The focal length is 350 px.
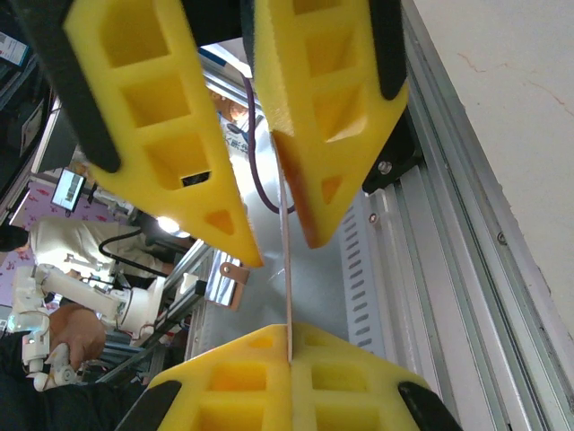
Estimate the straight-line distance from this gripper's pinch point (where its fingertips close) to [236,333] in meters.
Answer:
0.461

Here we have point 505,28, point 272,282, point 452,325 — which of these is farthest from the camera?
point 272,282

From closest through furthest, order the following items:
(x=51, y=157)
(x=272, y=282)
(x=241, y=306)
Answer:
(x=272, y=282) → (x=241, y=306) → (x=51, y=157)

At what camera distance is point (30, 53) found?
0.734 metres

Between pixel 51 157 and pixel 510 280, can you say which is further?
pixel 51 157

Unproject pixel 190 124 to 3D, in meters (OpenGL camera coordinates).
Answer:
(-0.018, 0.017, -0.067)

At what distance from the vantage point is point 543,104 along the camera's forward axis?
0.770 feet

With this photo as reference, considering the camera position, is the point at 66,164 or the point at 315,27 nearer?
the point at 315,27

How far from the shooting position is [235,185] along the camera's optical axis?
7.2 cm

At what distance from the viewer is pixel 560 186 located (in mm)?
208

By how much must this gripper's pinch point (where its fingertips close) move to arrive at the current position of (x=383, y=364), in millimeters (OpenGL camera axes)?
(18, 4, 25)

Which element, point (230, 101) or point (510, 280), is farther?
point (230, 101)

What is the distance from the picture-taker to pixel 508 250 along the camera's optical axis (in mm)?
222

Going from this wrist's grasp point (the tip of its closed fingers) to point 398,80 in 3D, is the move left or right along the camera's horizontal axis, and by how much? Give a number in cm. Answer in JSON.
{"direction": "right", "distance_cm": 2.2}

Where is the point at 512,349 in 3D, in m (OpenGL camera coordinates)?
(0.130, -0.077, -0.200)

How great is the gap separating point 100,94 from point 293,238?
16.42 inches

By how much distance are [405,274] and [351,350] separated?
9.04 inches

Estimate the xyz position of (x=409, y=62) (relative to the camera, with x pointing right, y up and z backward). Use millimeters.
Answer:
(137, 168, -385)

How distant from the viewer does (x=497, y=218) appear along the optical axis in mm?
236

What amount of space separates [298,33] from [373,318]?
27.5 centimetres

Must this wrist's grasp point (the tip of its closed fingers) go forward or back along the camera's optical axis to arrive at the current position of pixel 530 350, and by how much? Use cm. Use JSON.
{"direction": "forward", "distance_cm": 9.8}

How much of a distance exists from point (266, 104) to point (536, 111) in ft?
0.754

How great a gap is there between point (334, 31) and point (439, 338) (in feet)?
0.768

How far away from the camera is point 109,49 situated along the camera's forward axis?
62mm

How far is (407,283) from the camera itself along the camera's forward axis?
0.928 ft

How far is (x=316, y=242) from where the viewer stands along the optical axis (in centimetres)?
8.2

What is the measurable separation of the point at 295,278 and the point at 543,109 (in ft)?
0.979
